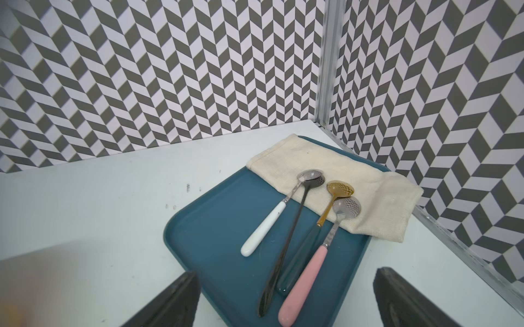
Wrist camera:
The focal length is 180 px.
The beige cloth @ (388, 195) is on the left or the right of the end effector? right
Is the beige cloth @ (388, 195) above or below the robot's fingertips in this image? above
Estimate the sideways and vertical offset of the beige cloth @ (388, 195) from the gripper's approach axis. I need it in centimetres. right 16.0 centimetres; down 5.8 centimetres
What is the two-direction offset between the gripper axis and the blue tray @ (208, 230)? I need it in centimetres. left 8.8 centimetres; down 9.4 centimetres
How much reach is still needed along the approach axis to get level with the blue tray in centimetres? 12.4 centimetres
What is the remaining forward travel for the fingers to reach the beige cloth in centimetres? 15.2 centimetres
